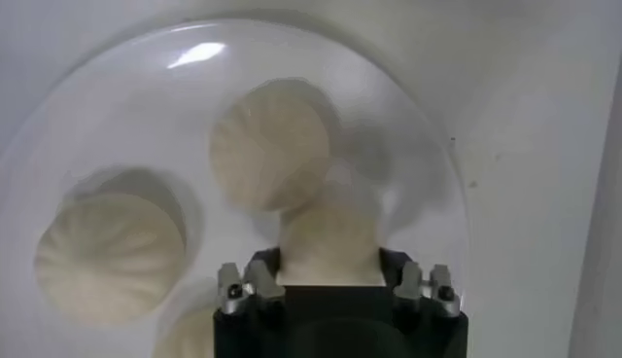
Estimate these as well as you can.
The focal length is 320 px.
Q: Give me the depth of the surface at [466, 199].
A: 255 millimeters.
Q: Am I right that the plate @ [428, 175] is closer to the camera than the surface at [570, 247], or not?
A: Yes.
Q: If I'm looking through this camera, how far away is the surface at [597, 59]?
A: 274 millimeters.
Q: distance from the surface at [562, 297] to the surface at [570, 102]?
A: 168 millimeters.
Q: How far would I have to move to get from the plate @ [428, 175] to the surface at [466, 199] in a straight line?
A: 46 millimeters.
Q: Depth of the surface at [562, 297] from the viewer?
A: 273 millimeters.
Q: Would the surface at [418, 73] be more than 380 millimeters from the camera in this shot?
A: No.
